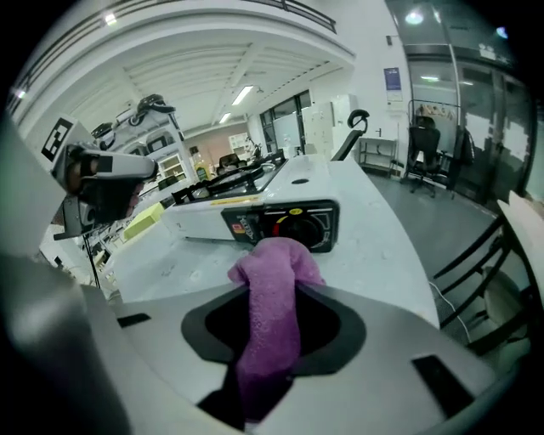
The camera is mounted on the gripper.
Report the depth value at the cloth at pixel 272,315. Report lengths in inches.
2.8
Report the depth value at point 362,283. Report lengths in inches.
4.3
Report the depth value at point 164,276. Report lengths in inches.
6.9
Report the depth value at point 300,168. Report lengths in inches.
8.4
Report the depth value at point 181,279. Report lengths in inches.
6.5
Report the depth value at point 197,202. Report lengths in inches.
7.6
